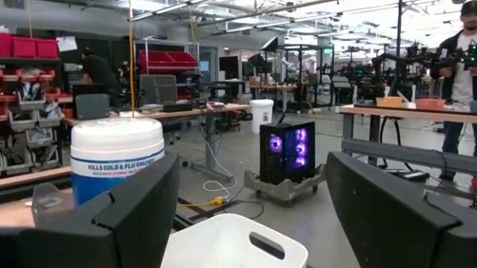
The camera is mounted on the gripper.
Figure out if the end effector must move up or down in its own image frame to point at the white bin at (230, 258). Go down.
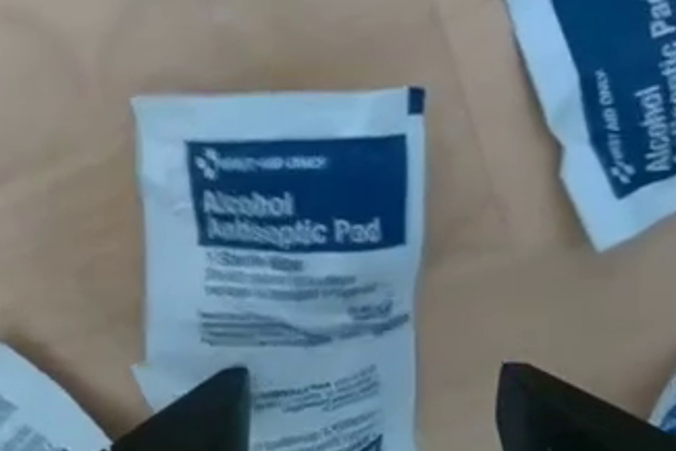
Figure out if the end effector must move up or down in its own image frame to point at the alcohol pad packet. Go up.
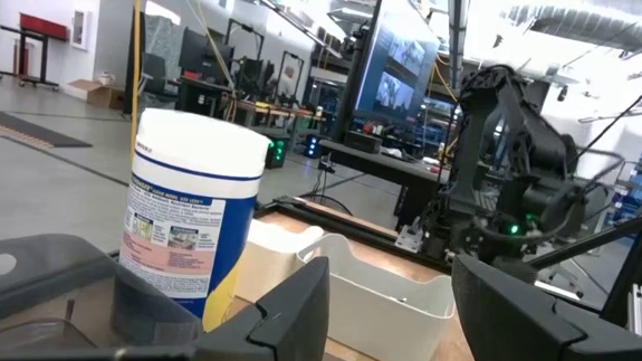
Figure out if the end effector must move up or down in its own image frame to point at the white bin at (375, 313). Go down.
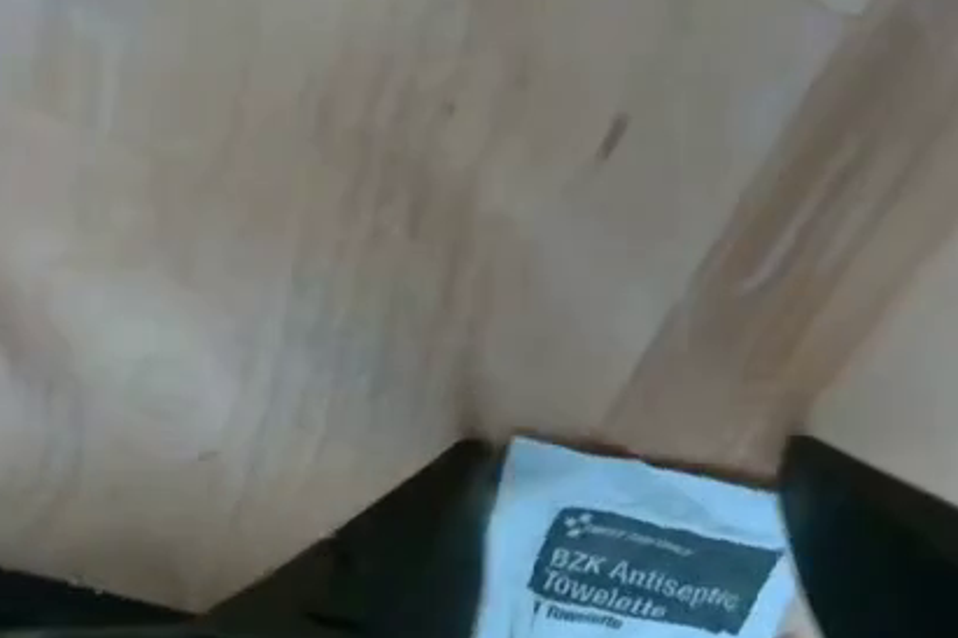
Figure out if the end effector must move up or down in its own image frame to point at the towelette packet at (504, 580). Go down.
